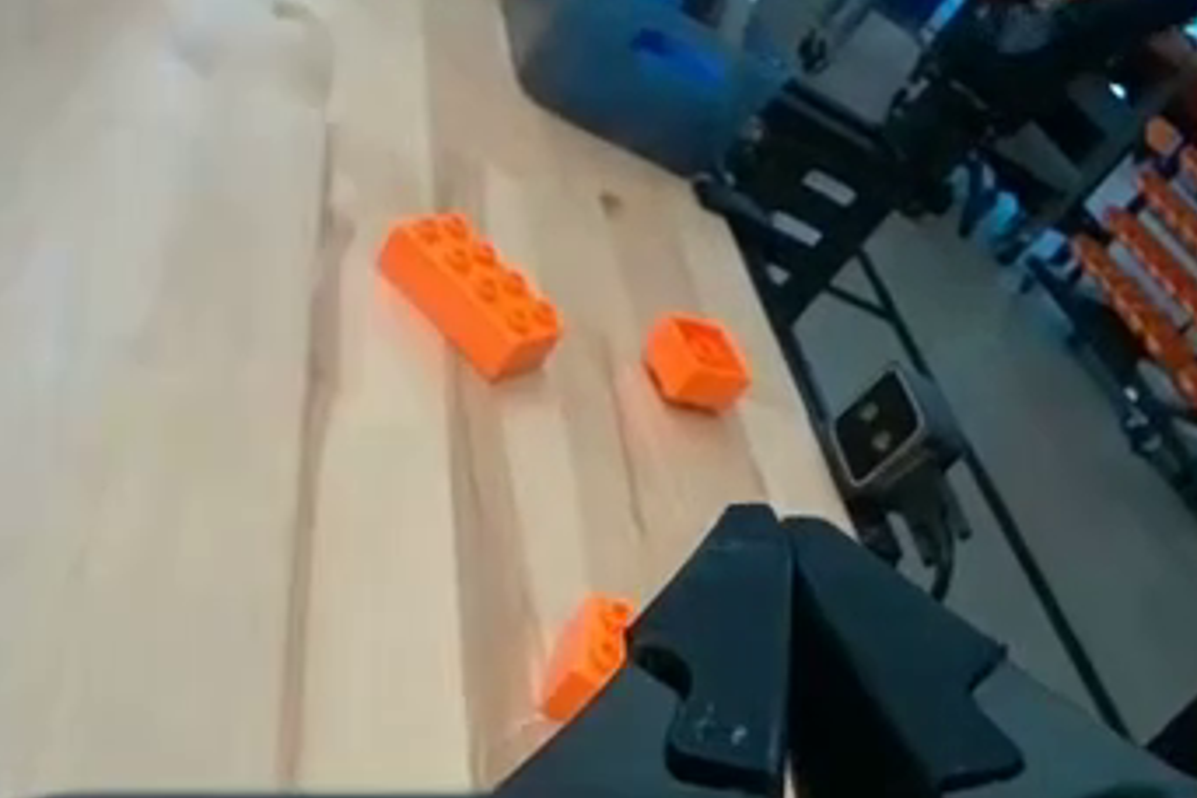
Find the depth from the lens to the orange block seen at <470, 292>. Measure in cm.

40.5 cm

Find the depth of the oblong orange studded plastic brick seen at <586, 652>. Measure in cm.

31.0 cm

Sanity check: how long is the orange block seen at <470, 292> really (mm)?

70 mm

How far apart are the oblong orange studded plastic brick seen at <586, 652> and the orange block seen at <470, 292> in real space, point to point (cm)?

15.1 cm

